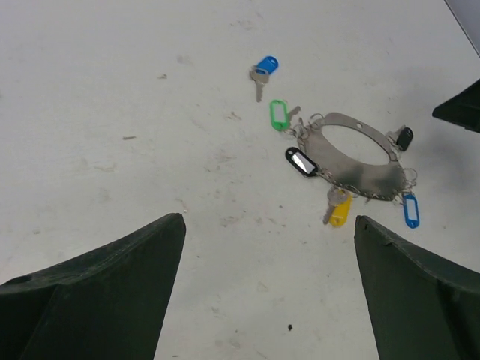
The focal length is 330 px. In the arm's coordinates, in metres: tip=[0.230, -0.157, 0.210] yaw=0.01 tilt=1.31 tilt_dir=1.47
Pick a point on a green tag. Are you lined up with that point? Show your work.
Green tag: pixel (280, 120)
Going straight down, the gripper lands at: (197, 274)
Gap right in the image ≈ 0.086 m
Gap up in the image ≈ 0.200 m
Image right, in the arm's axes = (cos(yaw), sin(yaw)) = (cos(0.01), sin(0.01)) = (1.000, 0.010)
Image up, in the arm's axes = (-sin(yaw), cos(yaw)) = (-0.010, 1.000)
Move = gap right · image right + gap up · image up = 0.086 · (1.000, 0.010) + 0.200 · (-0.010, 1.000) = (0.084, 0.201) m
New position = tip + move = (0.230, -0.157) + (0.084, 0.201) = (0.314, 0.044) m
Distance to move = √(0.084² + 0.201²) = 0.218 m
Lined up (within 0.02 m)? 0.218 ≥ 0.02, so no
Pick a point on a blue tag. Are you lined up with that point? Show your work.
Blue tag: pixel (410, 202)
Going straight down, the gripper lands at: (197, 274)
Gap right in the image ≈ 0.284 m
Gap up in the image ≈ 0.112 m
Image right, in the arm's axes = (cos(yaw), sin(yaw)) = (cos(0.01), sin(0.01)) = (1.000, 0.010)
Image up, in the arm's axes = (-sin(yaw), cos(yaw)) = (-0.010, 1.000)
Move = gap right · image right + gap up · image up = 0.284 · (1.000, 0.010) + 0.112 · (-0.010, 1.000) = (0.283, 0.115) m
New position = tip + move = (0.230, -0.157) + (0.283, 0.115) = (0.513, -0.042) m
Distance to move = √(0.283² + 0.115²) = 0.305 m
Lined up (within 0.02 m)? 0.305 ≥ 0.02, so no
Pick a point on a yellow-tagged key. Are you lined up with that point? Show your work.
Yellow-tagged key: pixel (340, 215)
Going straight down, the gripper lands at: (197, 274)
Gap right in the image ≈ 0.165 m
Gap up in the image ≈ 0.078 m
Image right, in the arm's axes = (cos(yaw), sin(yaw)) = (cos(0.01), sin(0.01)) = (1.000, 0.010)
Image up, in the arm's axes = (-sin(yaw), cos(yaw)) = (-0.010, 1.000)
Move = gap right · image right + gap up · image up = 0.165 · (1.000, 0.010) + 0.078 · (-0.010, 1.000) = (0.164, 0.080) m
New position = tip + move = (0.230, -0.157) + (0.164, 0.080) = (0.394, -0.077) m
Distance to move = √(0.164² + 0.080²) = 0.182 m
Lined up (within 0.02 m)? 0.182 ≥ 0.02, so no
